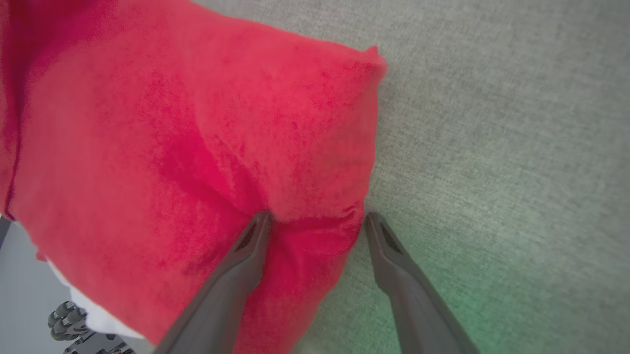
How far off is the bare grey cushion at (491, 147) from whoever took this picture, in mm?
Around 88 mm.

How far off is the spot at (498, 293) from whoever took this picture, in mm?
Around 84 mm.

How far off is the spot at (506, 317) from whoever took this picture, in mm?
Around 83 mm.

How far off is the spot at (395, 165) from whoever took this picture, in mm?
Around 96 mm.

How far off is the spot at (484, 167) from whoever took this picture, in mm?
Around 88 mm.

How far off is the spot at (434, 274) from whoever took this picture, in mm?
Around 90 mm.

